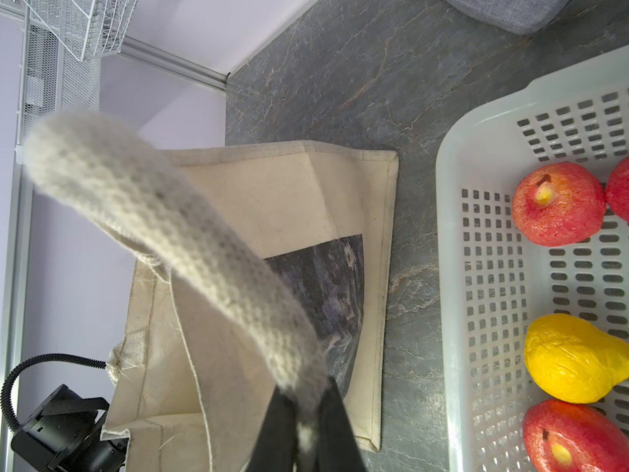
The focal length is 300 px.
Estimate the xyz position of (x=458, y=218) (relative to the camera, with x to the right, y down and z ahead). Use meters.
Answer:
(0.107, -0.013, 0.227)

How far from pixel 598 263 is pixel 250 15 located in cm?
65.1

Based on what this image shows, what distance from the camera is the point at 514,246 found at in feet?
0.852

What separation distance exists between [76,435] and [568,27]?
25.95 inches

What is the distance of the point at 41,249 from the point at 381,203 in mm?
643

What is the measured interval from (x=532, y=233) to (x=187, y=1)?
2.183 ft

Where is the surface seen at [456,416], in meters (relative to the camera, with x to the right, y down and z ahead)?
(0.100, 0.120, 0.220)

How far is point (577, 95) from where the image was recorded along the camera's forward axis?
0.177 meters

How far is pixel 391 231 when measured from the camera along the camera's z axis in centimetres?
38.1

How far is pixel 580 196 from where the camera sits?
21.2 cm

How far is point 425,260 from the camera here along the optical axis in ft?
1.155

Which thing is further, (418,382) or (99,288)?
(99,288)

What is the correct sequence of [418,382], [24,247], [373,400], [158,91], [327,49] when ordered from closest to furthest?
[418,382]
[373,400]
[327,49]
[24,247]
[158,91]

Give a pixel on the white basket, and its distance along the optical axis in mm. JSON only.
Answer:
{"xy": [448, 291], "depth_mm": 226}

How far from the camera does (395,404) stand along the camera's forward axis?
377mm

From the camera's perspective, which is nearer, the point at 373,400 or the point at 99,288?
the point at 373,400

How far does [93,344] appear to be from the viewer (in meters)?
0.614

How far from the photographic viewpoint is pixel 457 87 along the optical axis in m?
0.328
